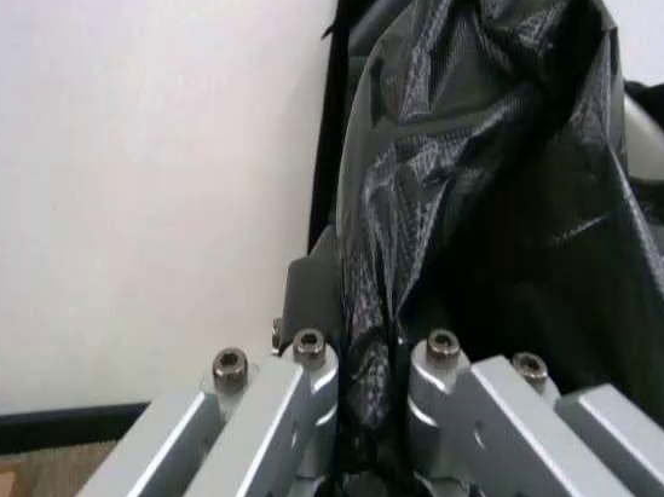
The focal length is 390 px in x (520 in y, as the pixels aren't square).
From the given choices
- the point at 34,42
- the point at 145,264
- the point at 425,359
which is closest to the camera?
the point at 425,359

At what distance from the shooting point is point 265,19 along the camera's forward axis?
0.38 m

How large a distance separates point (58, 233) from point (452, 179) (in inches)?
17.65

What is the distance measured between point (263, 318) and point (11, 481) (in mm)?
322

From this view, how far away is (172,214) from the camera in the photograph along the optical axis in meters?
0.43

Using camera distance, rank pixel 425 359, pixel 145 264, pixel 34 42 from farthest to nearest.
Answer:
pixel 145 264
pixel 34 42
pixel 425 359

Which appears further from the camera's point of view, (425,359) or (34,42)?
(34,42)

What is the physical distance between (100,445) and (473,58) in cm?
60.4

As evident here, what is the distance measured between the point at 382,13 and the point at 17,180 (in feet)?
1.24

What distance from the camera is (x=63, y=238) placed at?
0.41 m

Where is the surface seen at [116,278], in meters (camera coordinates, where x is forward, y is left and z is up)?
(0.450, 0.252, -0.027)

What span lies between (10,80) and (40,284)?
0.567ft

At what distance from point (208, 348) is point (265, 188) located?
194mm

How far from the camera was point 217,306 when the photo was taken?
50.2cm

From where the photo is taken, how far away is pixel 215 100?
39.7 cm

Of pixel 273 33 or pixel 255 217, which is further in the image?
pixel 255 217

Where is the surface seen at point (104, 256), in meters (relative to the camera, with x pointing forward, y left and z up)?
(0.436, 0.258, -0.007)

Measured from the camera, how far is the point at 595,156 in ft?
0.37

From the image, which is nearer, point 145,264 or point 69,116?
point 69,116

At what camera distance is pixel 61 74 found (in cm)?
35.2

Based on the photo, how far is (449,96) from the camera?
10.9 centimetres

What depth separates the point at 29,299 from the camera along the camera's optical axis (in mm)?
434

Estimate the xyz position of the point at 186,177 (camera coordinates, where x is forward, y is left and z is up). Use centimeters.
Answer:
(42.2, 15.8, 5.8)
